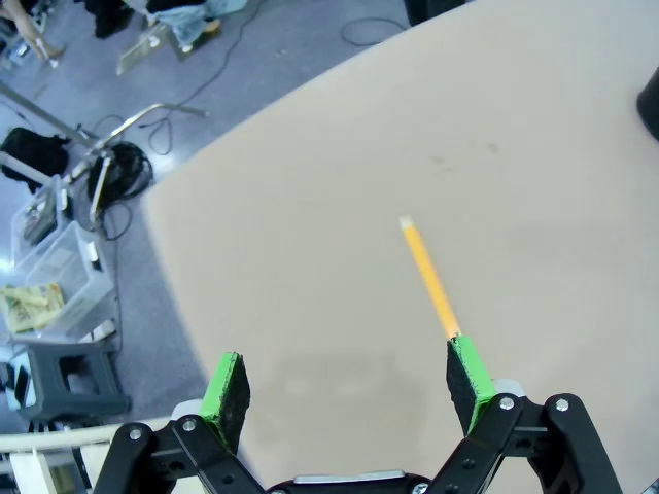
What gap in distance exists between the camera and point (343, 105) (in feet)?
1.28

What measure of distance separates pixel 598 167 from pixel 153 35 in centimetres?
241.3

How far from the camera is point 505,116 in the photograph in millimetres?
343

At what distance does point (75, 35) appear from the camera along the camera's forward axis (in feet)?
7.56

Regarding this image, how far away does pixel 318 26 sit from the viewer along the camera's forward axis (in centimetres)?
154.9

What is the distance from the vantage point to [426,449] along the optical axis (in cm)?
29.5

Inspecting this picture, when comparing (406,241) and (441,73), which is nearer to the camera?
(406,241)

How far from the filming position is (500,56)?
35.8 cm

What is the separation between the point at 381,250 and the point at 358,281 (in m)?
0.04

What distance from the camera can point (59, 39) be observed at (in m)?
2.42

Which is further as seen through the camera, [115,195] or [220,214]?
[115,195]

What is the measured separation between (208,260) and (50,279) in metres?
1.78

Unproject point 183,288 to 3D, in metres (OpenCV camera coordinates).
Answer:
(-0.160, 0.041, 0.391)

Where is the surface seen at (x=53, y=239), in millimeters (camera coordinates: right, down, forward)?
(-1381, -62, 1517)

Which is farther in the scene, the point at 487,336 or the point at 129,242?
the point at 129,242

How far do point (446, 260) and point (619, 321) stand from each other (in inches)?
7.30

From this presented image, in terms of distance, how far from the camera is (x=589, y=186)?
306 millimetres

